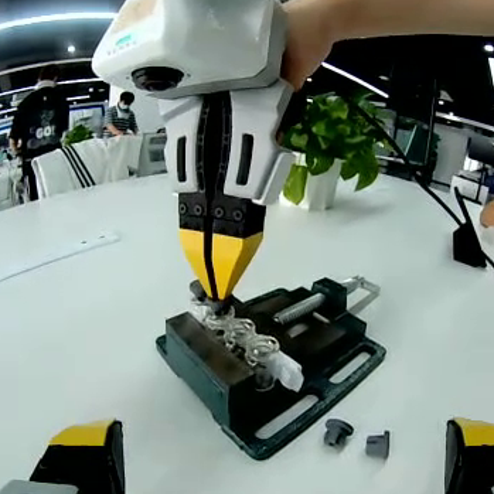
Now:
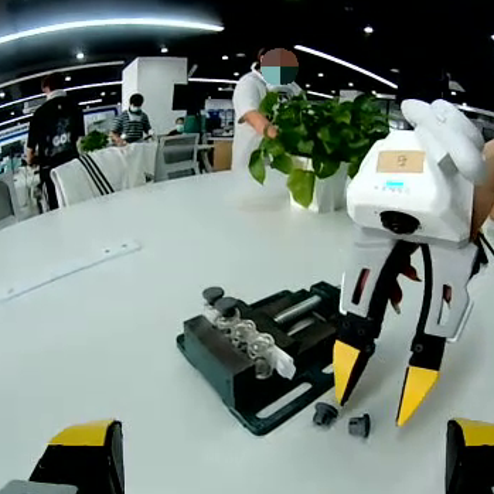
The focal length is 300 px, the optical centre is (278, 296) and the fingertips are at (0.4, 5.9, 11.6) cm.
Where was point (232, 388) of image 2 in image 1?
[227, 402]
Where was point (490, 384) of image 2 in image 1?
out of view
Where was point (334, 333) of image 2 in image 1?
[343, 336]
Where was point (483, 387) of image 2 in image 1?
out of view
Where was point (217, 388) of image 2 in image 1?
[206, 402]
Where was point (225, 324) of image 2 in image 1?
[217, 324]
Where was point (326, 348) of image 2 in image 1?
[332, 354]
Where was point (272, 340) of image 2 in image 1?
[276, 344]
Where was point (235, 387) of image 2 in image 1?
[231, 401]
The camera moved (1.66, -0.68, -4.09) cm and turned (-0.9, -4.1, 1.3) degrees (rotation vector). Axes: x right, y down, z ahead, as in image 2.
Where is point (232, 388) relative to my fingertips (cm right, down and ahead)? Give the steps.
Same point in image 1: (227, 402)
Lens distortion: small
Corrected for the turn = (227, 402) rotated by (0.9, 4.1, -1.3) degrees = (251, 397)
Disparity in x = 251 - 232 = 19 px
Pixels from centre = 251 - 278 = -27 px
Depth = (focal length * move right - pixels from centre * move ahead) / disparity = (300 * 1.66 - (-27) * (-4.09)) / 19 = (498 - 110.43) / 19 = 387.57 / 19 = 20.4 cm
Right of the camera ~ -3.2 cm
Down from the camera ~ 6.5 cm
Offset = (right, down, depth) - fingertips = (-3.2, 6.5, 20.4) - (0.4, 5.9, 11.6) = (-3.6, 0.6, 8.8) cm
Would the fingertips close on that exact spot? no
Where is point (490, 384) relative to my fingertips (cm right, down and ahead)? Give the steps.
Same point in image 1: out of view, so can't triangulate
Depth by eye ~ 24.2 cm
Right of the camera ~ 21.8 cm
Down from the camera ~ 9.1 cm
Offset = (right, down, depth) - fingertips = (21.8, 9.1, 24.2) - (0.4, 5.9, 11.6) = (21.4, 3.2, 12.6) cm
Would the fingertips close on that exact spot? no
